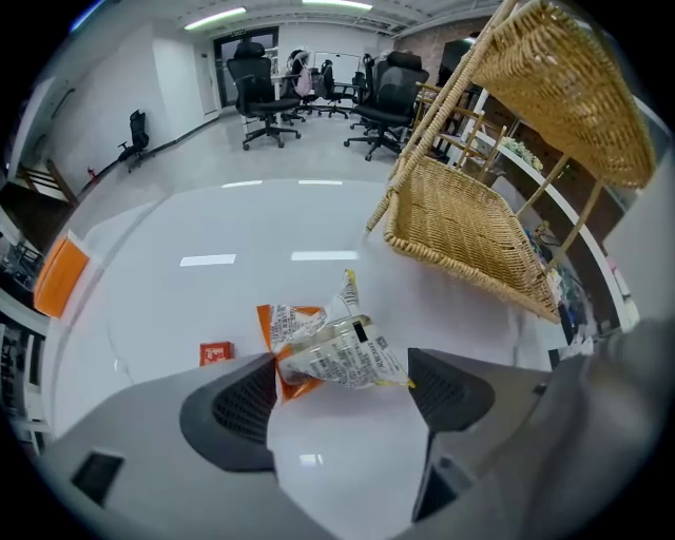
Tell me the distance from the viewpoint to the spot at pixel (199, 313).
113 mm
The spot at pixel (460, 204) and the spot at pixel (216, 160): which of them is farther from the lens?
The spot at pixel (216, 160)
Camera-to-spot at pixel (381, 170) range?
1237 mm
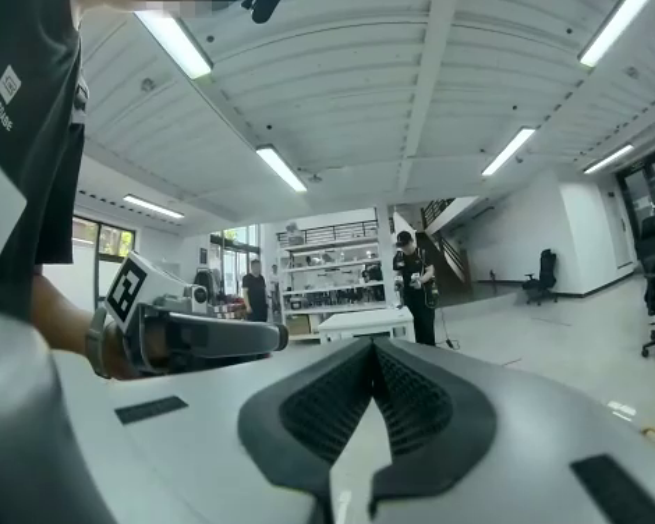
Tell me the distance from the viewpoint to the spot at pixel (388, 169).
3073 mm
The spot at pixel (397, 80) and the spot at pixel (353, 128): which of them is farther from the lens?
The spot at pixel (353, 128)
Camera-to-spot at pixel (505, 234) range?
4012 mm
